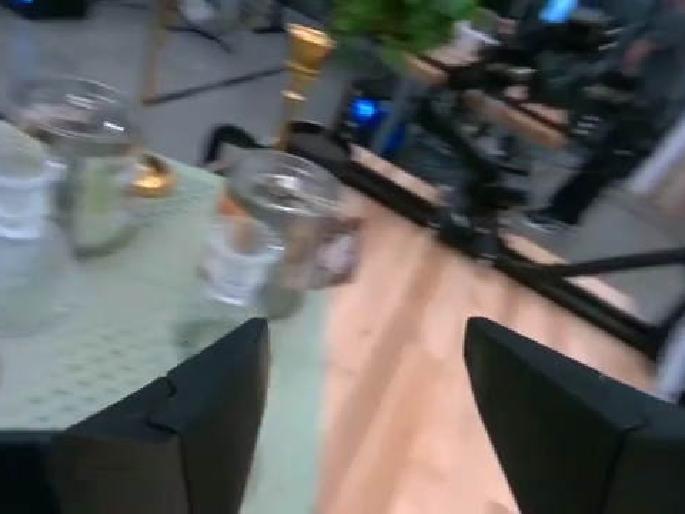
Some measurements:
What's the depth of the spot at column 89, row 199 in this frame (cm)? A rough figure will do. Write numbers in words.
twenty-seven centimetres

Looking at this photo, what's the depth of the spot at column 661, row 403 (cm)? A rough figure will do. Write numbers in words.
seven centimetres

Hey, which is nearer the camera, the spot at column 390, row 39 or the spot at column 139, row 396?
the spot at column 139, row 396

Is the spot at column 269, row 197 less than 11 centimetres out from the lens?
no

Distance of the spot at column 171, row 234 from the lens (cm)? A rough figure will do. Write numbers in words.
thirty-four centimetres

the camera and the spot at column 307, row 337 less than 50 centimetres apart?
yes

